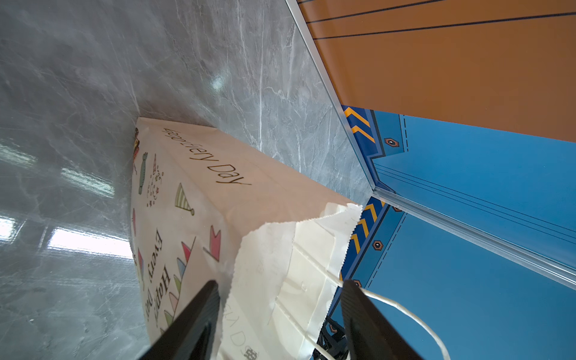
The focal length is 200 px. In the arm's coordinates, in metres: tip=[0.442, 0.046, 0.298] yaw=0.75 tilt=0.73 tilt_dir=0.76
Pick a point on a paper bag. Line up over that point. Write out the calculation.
Paper bag: at (214, 195)
Where the gripper would land: (147, 144)
Offset right in the image ≈ -0.001 m
Offset up in the image ≈ 0.022 m, after correcting for the viewing angle (in raw pixels, the point is below the landing spot)
Image right, in the arm's axes = (cos(yaw), sin(yaw)) = (cos(0.75), sin(0.75)) = (0.732, 0.682)
Image up, in the arm's axes = (-sin(yaw), cos(yaw)) = (-0.682, 0.732)
Move = offset right * image right + offset up * image up = -0.001 * (0.732, 0.682) + 0.022 * (-0.682, 0.732) = (-0.016, 0.015) m
Target = tip + move = (0.442, 0.046) + (-0.016, 0.015) = (0.426, 0.061) m
Length of the move = sqrt((-0.016)^2 + 0.015^2) = 0.022 m
Lined up before the move (within 0.02 m)? 0.022 >= 0.02, so no
